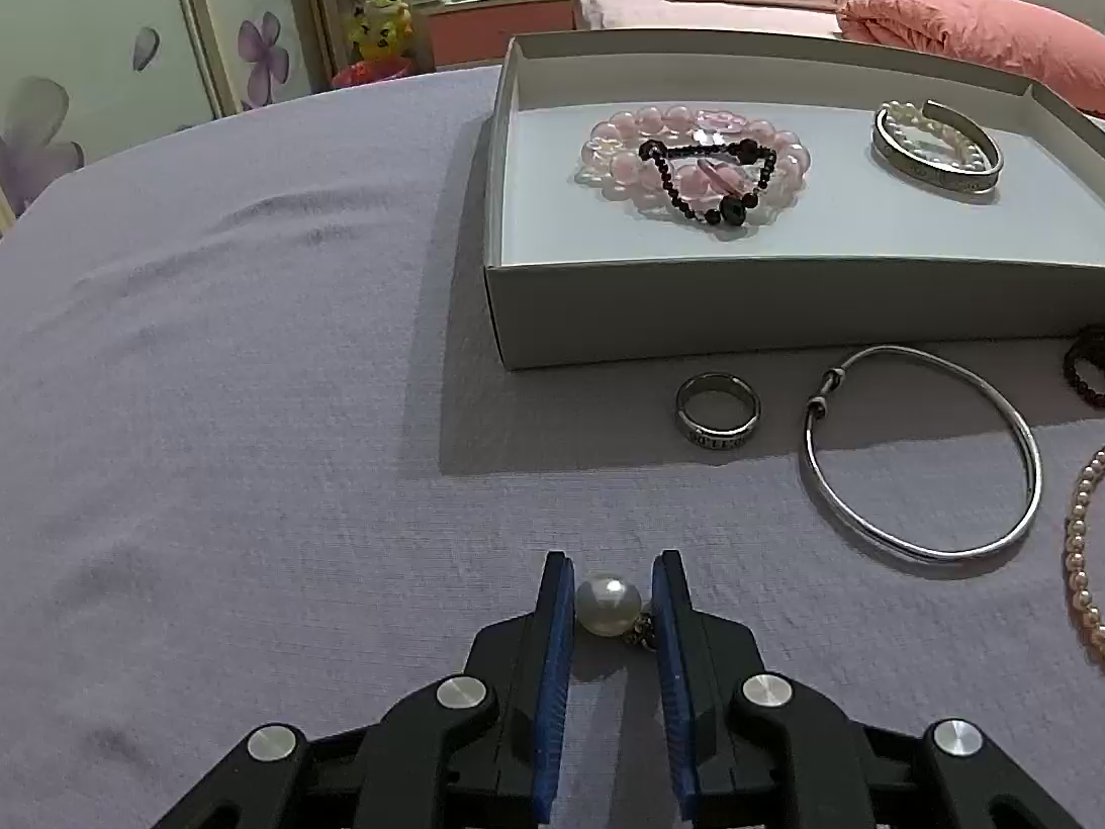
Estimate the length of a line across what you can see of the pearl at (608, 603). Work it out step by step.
Real size ≈ 1.2 cm
Opposite edges: (608, 574), (608, 636)
Size in pixels = 636 - 574 = 62 px
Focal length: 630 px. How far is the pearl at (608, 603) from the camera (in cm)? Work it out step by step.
Distance from the camera = focal length * real size / size in pixels = 630 * 1.2 / 62 = 12.2 cm
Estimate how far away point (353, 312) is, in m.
0.181
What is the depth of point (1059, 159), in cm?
27.6
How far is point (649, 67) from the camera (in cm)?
27.7
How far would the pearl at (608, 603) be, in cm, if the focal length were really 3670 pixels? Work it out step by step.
Distance from the camera = focal length * real size / size in pixels = 3670 * 1.2 / 62 = 71.0 cm
